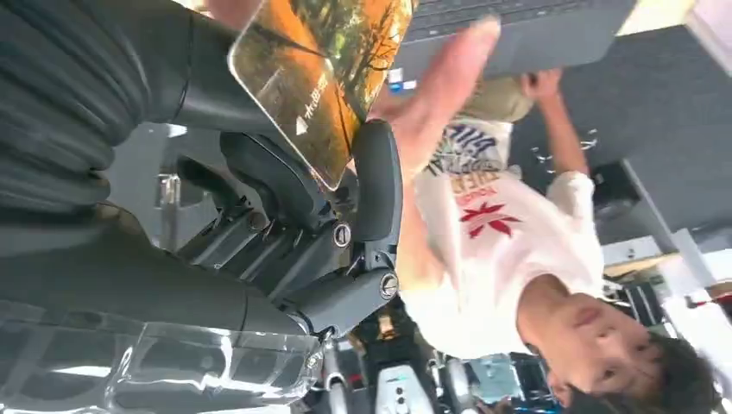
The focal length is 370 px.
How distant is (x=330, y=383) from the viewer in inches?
75.60

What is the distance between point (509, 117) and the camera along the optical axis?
860mm

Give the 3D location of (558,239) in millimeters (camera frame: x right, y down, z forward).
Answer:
(370, 57, 717)

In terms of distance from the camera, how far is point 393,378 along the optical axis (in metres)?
1.758

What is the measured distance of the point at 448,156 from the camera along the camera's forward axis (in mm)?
841

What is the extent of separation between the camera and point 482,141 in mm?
855

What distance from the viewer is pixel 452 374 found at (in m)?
1.780

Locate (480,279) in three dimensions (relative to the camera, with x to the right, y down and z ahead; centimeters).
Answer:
(21.4, 13.1, 70.4)

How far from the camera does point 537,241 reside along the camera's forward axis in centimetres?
71.2

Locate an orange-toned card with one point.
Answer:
(324, 72)

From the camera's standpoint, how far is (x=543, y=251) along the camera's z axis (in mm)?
702
